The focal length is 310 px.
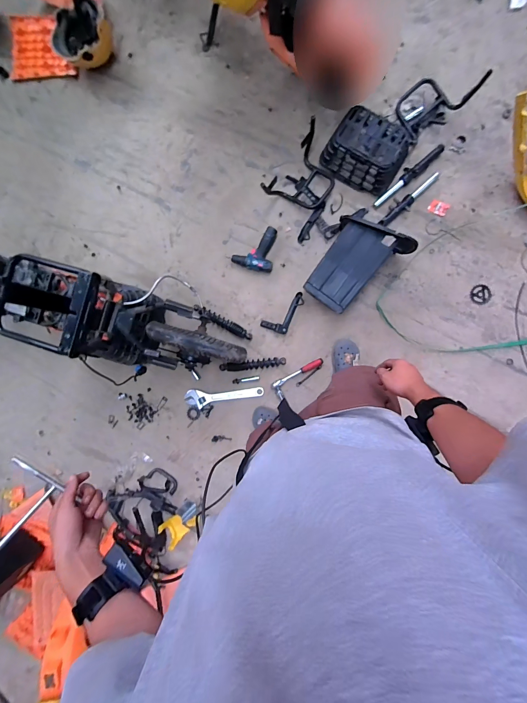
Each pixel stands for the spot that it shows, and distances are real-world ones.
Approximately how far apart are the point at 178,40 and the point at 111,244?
2.970 ft

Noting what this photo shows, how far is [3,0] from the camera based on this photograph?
1515 mm

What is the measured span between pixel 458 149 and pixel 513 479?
1.469 metres

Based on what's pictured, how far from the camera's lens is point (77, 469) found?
1.343 metres

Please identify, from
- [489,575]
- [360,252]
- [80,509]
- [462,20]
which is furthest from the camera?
[462,20]

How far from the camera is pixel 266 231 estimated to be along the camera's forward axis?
4.182 ft

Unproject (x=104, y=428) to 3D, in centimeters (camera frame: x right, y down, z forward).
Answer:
(-70.0, 33.9, 134.9)

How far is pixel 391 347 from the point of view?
4.270 ft

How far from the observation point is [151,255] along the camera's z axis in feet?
4.521

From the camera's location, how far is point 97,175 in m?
1.364

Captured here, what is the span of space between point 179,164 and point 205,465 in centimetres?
132.7

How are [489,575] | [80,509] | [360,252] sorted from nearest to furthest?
[489,575] → [80,509] → [360,252]

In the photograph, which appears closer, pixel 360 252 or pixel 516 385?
pixel 360 252

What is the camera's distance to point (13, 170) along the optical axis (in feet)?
4.607

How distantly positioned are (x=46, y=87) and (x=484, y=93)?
187.0cm

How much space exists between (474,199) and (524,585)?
1.499m

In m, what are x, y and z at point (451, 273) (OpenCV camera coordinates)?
(0.777, -0.323, 1.268)

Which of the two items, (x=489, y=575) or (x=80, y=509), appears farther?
(x=80, y=509)

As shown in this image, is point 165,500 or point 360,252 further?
point 165,500

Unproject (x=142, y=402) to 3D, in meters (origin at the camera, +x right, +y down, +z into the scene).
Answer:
(-0.534, 0.227, 1.358)

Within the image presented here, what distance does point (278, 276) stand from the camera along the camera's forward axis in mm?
1339

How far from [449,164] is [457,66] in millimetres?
385

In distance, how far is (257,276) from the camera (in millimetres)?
1337
